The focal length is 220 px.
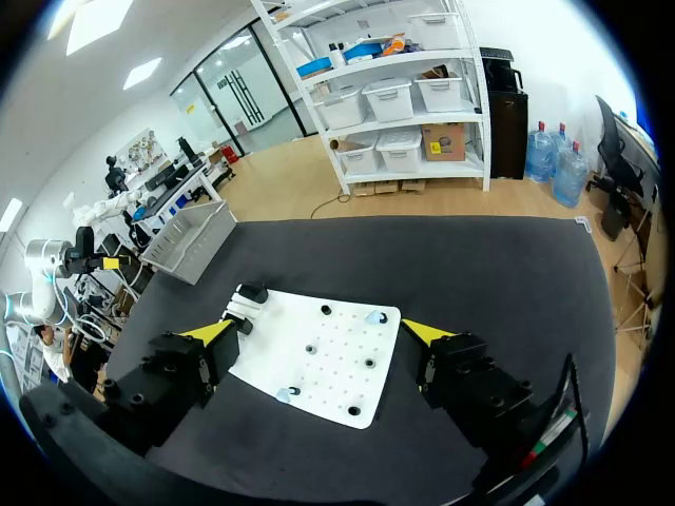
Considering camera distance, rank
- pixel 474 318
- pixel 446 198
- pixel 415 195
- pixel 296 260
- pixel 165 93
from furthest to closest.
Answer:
1. pixel 165 93
2. pixel 415 195
3. pixel 446 198
4. pixel 296 260
5. pixel 474 318

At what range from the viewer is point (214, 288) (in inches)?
17.51

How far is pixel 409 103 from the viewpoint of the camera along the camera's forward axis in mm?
1049

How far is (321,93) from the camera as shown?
157.6 cm

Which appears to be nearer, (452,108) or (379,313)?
(379,313)

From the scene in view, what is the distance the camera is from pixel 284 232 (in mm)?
484

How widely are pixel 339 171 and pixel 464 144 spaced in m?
1.00

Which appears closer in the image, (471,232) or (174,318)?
(471,232)

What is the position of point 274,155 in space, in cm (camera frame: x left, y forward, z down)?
(79.7, 331.8, -145.4)

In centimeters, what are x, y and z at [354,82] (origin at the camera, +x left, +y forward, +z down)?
(-24.8, 145.4, -133.5)

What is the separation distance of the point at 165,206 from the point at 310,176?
4.913ft

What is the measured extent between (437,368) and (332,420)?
8.11 inches

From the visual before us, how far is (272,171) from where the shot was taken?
112.87 inches

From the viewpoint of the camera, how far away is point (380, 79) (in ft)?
4.46

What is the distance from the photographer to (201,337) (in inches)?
3.14

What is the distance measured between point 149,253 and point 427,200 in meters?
1.63

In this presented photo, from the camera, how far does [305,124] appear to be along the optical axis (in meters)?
3.32

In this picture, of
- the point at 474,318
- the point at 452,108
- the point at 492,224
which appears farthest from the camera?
the point at 452,108

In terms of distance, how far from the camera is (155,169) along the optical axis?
3.22 metres

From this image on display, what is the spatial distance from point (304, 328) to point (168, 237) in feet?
2.22

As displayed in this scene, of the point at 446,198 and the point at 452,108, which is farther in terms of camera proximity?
the point at 446,198

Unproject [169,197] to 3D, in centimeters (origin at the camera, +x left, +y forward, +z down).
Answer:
(125.4, 145.9, -39.2)

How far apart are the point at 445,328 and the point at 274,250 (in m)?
0.35
